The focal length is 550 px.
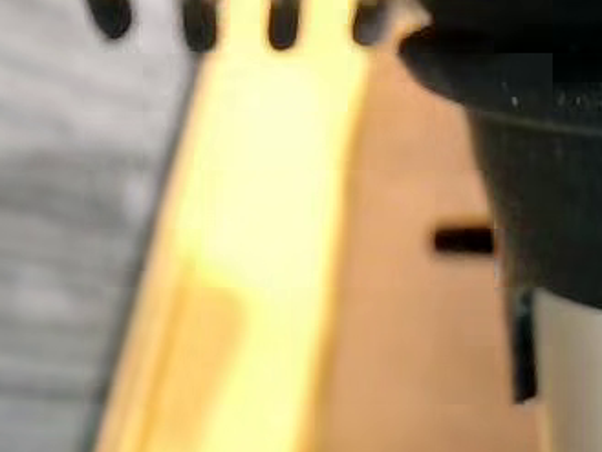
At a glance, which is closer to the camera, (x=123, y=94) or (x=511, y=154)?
(x=511, y=154)

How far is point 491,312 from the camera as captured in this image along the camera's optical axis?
397 mm

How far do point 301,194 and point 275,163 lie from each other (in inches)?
1.45

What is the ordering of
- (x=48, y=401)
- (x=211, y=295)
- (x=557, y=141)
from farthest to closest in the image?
1. (x=48, y=401)
2. (x=211, y=295)
3. (x=557, y=141)

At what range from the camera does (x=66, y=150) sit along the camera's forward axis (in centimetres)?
54.2

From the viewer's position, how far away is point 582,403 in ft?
0.249

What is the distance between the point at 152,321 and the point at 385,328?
183 mm

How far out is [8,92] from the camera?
0.504 meters

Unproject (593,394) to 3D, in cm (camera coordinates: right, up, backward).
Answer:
(3.4, -1.9, -7.4)

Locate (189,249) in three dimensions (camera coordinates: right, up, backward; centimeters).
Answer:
(-8.9, -1.9, -43.5)

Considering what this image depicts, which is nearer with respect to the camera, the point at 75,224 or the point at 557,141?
the point at 557,141

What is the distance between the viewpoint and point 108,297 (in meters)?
0.574

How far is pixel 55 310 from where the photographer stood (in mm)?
540

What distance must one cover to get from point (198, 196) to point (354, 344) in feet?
0.586

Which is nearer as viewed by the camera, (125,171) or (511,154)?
(511,154)

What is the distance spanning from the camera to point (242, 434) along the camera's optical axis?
44.9 centimetres

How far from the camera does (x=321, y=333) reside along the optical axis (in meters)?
0.496

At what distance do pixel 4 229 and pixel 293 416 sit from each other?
0.318 meters

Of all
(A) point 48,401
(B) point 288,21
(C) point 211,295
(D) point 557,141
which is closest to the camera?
(D) point 557,141

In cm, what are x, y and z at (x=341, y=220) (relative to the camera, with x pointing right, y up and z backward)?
(3.5, 0.6, -51.6)

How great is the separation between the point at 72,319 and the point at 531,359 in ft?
1.785

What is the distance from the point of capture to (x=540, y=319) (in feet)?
0.253

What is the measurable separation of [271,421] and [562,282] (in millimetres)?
425
